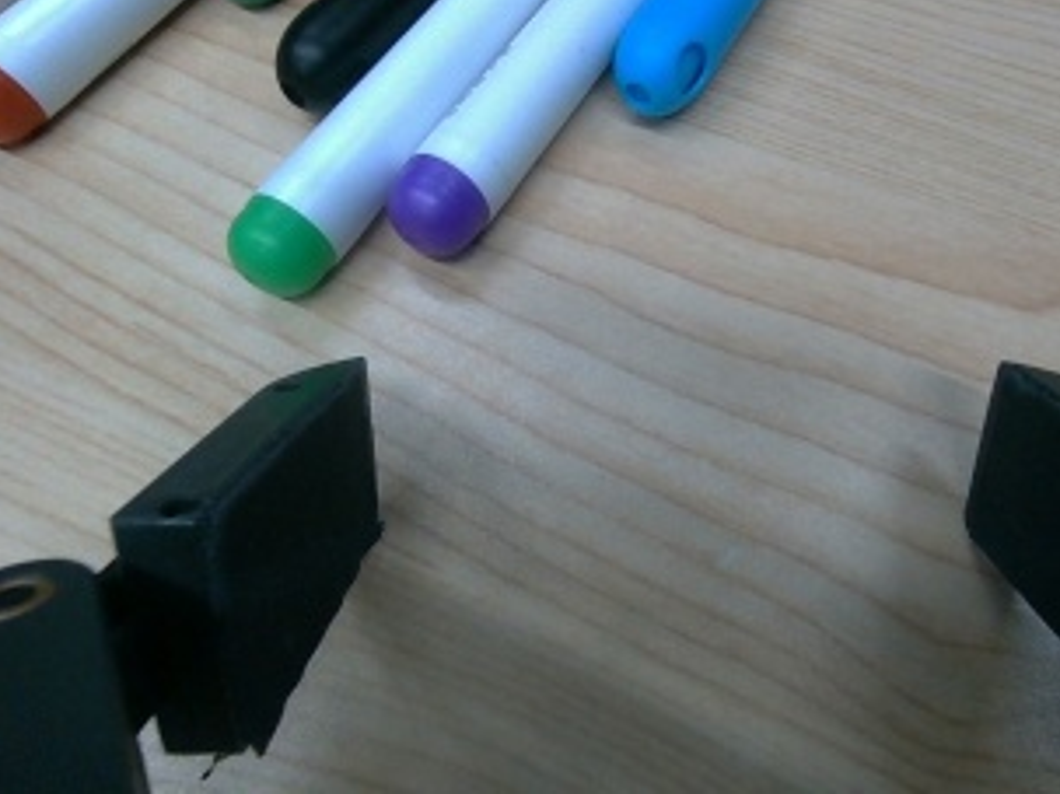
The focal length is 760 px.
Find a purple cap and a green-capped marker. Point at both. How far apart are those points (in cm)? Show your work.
Purple cap: pixel (435, 204), depth ≈ 11.2 cm
Green-capped marker: pixel (281, 250), depth ≈ 11.0 cm
Difference in the image plane ≈ 2.3 cm
Depth difference = 11.2 - 11.0 = 0.2 cm
Distance = √(difference in the image plane² + depth difference²) = √(2.3² + 0.2²) = 2.3 cm
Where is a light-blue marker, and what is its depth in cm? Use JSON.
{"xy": [697, 8], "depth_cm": 12.7}
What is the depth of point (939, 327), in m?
0.116
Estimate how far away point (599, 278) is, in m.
0.121
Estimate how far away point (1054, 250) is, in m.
0.123
